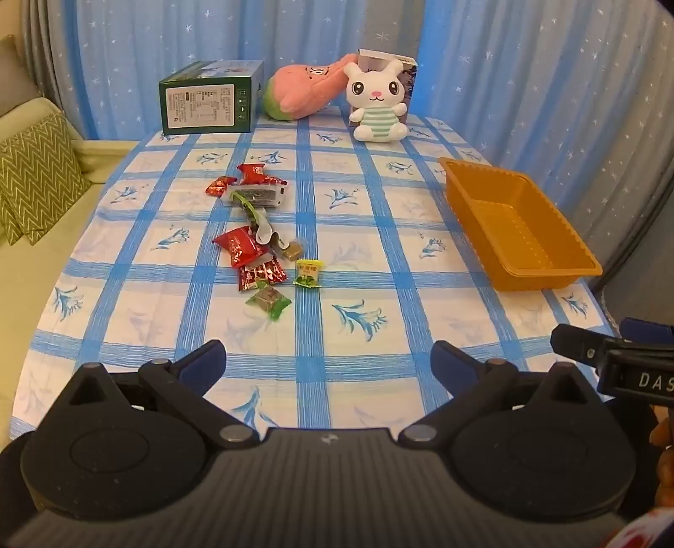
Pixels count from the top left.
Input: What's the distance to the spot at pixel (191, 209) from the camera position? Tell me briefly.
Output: 43.0 cm, roughly.
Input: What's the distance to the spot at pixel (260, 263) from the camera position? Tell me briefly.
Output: 35.6 cm, roughly.
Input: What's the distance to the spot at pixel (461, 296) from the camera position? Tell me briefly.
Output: 37.3 cm, roughly.
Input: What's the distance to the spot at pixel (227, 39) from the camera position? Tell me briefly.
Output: 75.7 cm, roughly.
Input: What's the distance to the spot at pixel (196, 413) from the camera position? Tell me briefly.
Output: 6.4 cm, roughly.
